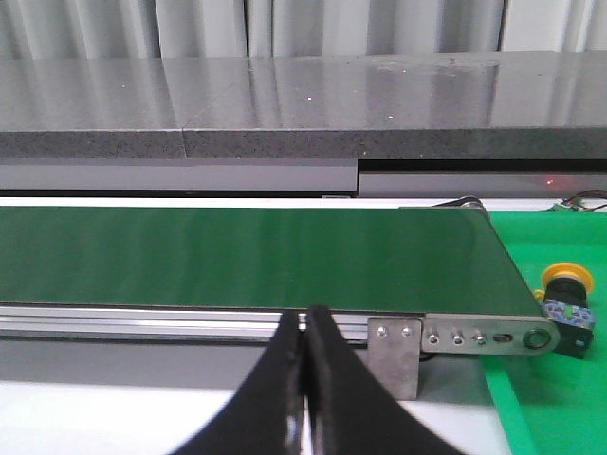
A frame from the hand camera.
At what distance from the camera does point [229, 154] appear? No need to be exact. Use a full sentence.
The picture puts point [229, 154] at a depth of 0.59 metres.
For point [423, 57] and point [290, 378], which is farther from the camera? Use a full sentence.
Measured from the camera, the farther of point [423, 57] and point [290, 378] is point [423, 57].
I want to know how far point [229, 154] is from point [425, 285]. No need to be exact. Use a full sentence.
The distance separating point [229, 154] and point [425, 285] is roughly 0.35 metres.
Which is closer: point [4, 140], point [144, 290]? Use a full sentence.
Weighing point [4, 140] against point [144, 290] for camera distance, the nearer is point [144, 290].
